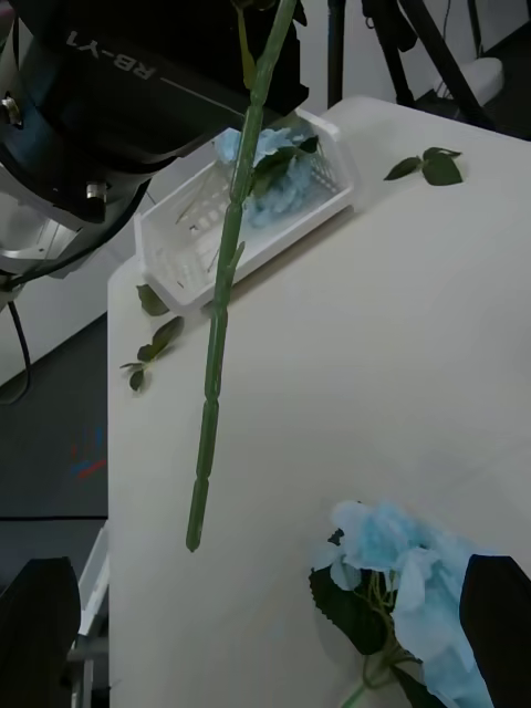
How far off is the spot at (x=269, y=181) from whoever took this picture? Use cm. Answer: Around 72.5 cm
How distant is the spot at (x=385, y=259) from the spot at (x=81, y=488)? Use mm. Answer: Around 1777 mm
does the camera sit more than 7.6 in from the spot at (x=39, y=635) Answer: Nope
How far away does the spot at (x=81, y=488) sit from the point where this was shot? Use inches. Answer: Around 74.9 in
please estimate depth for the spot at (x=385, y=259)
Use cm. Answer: Around 58.3 cm
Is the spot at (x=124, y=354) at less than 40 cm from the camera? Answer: Nope
